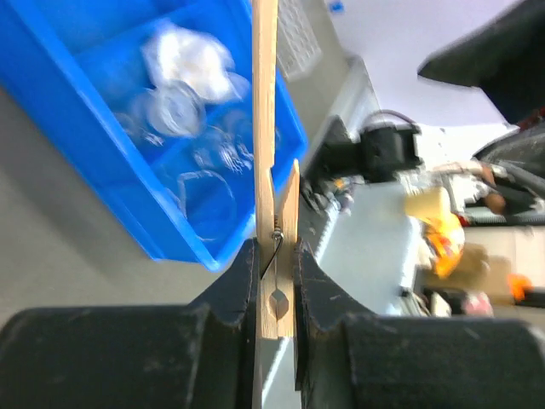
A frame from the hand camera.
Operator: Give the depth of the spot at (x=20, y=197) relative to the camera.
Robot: 23.1 centimeters.
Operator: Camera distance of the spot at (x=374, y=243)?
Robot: 75.3 centimeters.
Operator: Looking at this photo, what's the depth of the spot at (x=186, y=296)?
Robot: 33.9 centimeters.
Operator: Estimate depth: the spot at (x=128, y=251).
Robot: 29.3 centimeters.
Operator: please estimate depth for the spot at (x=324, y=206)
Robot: 56.0 centimeters.
